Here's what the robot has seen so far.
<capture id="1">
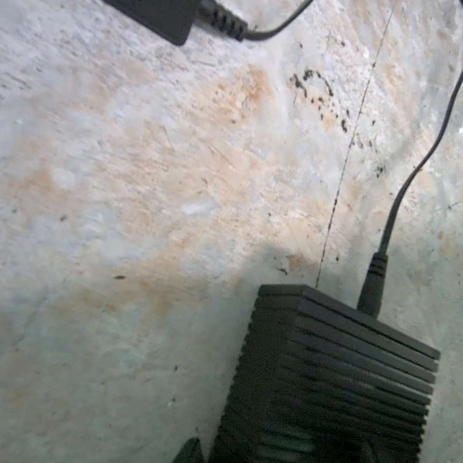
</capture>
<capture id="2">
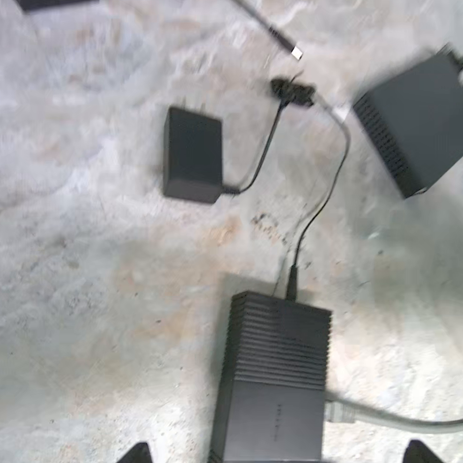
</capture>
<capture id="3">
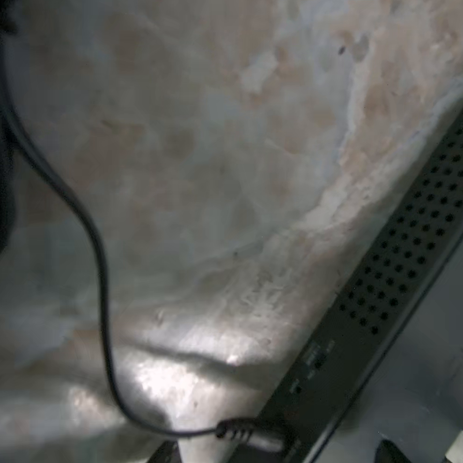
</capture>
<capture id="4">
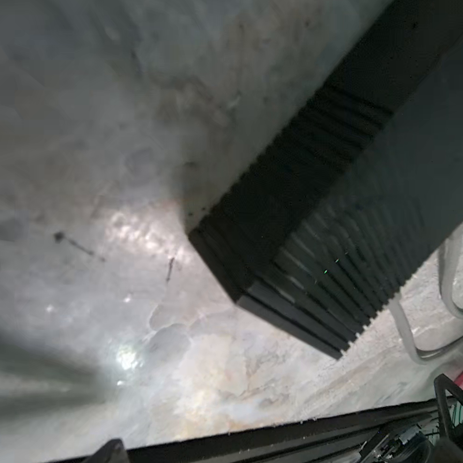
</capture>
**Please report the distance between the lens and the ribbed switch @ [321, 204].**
0.067 m

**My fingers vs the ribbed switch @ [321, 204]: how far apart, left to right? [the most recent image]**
0.010 m to the right

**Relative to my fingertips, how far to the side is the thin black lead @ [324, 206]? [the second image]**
0.043 m to the right

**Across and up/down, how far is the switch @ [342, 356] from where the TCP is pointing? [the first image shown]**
0.020 m to the right / 0.026 m up

